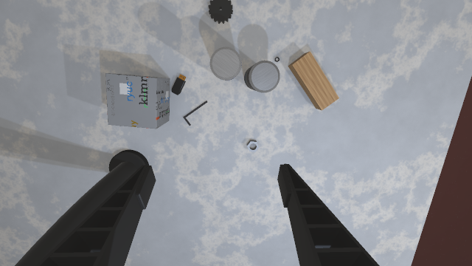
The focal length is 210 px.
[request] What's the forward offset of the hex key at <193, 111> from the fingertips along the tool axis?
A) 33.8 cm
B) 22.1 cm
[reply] A
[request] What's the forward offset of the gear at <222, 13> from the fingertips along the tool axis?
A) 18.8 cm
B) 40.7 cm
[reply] B
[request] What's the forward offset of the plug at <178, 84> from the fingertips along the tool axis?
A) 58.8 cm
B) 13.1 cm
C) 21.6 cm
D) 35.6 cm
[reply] D
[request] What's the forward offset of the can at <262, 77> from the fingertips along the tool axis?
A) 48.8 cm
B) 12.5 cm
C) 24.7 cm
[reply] C
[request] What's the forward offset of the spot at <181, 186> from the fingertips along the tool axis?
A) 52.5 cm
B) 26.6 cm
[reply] B
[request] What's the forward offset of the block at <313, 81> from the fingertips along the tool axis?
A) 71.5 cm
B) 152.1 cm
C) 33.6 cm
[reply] C
